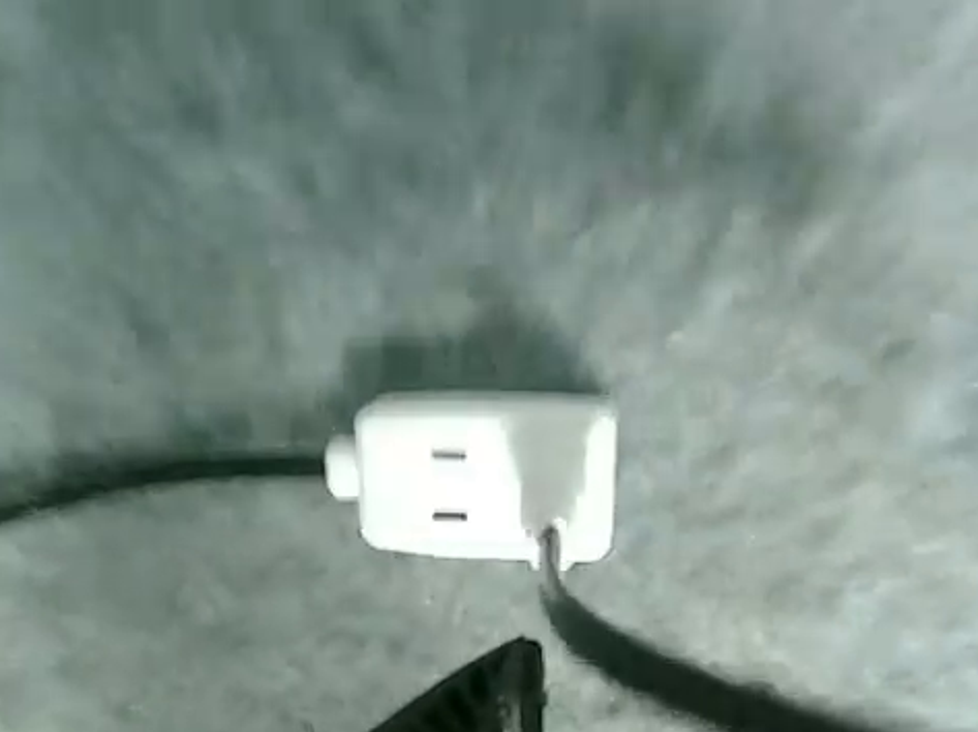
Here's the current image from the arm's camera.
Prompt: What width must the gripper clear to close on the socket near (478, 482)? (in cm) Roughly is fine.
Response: ~3 centimetres

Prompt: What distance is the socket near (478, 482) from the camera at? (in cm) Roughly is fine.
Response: ~17 centimetres

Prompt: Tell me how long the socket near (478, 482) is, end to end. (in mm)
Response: ~56 millimetres

